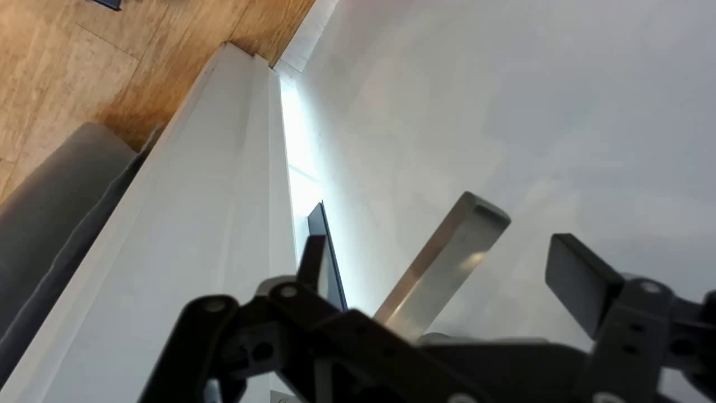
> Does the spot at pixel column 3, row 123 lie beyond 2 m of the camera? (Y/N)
N
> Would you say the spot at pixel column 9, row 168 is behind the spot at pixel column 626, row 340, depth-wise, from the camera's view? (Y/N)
Y
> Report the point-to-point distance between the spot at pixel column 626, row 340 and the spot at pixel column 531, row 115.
0.203 m
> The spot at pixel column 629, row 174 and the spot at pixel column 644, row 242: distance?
0.035 m
